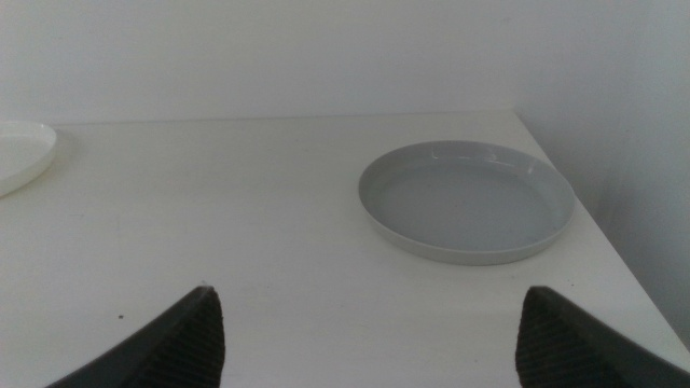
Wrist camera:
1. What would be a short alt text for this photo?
Robot gripper facing a nearly empty white surface
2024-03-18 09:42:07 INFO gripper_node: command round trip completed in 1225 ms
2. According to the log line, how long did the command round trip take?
1225 ms
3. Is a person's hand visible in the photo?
No, there isn't one
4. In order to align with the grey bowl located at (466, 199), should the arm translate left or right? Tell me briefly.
I'm going with right.
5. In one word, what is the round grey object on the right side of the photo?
Plate
